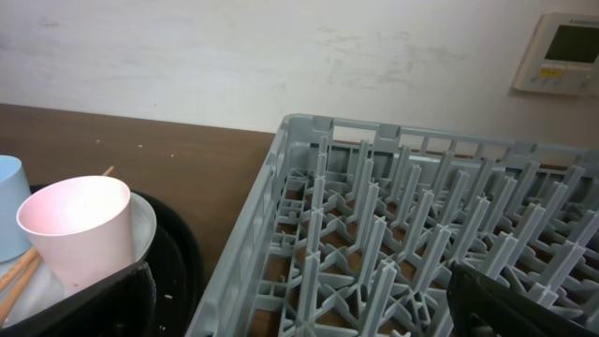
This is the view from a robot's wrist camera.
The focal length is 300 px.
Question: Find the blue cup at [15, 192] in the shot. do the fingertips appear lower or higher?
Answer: lower

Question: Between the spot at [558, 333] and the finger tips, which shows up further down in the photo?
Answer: the spot at [558, 333]

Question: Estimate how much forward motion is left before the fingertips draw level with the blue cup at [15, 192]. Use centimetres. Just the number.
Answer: 16.9

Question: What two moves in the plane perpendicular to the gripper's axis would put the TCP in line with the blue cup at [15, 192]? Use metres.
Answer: left 0.260 and down 0.065

